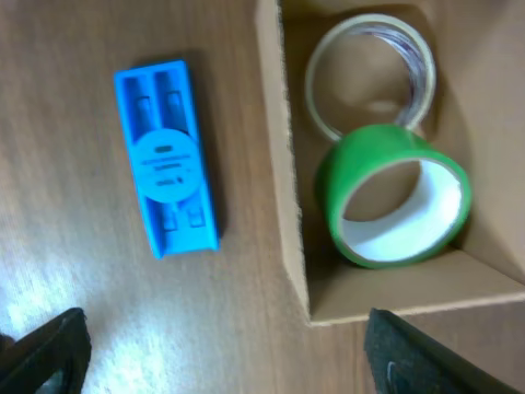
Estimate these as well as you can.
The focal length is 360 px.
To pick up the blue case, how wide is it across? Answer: 5.3 cm
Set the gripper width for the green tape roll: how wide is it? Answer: 10.0 cm
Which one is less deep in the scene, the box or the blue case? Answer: The box
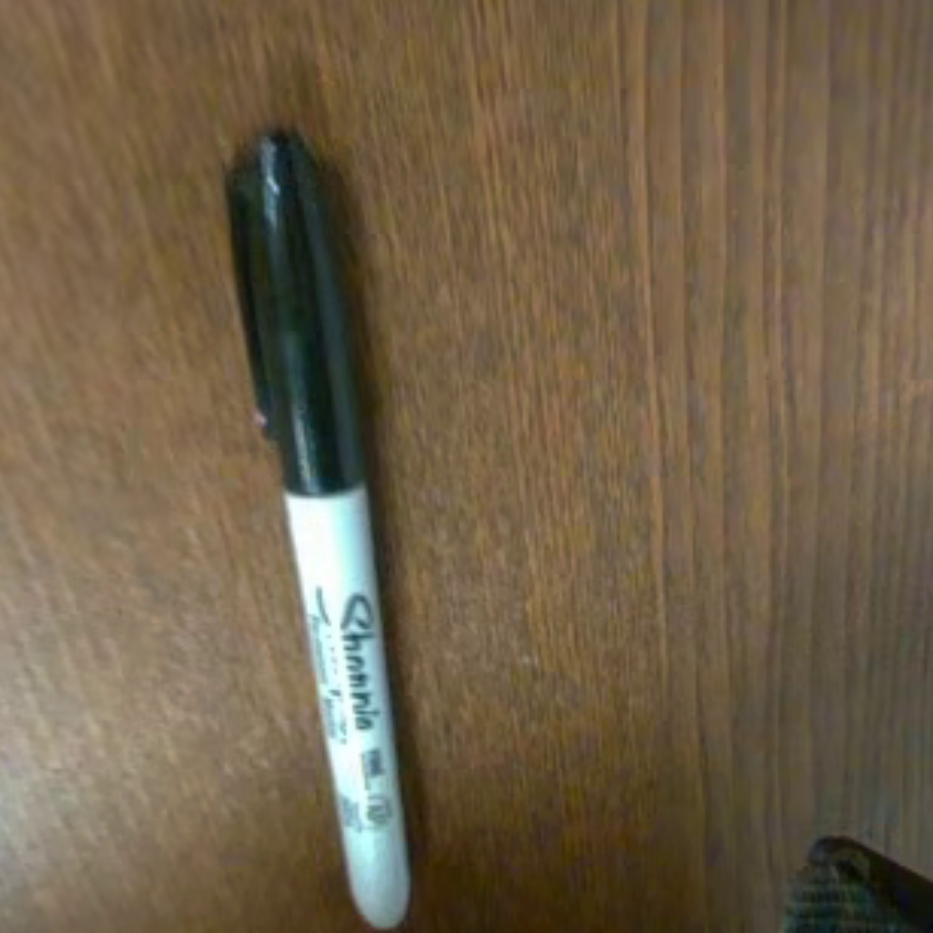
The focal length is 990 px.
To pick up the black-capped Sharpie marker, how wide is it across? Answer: 1.2 cm
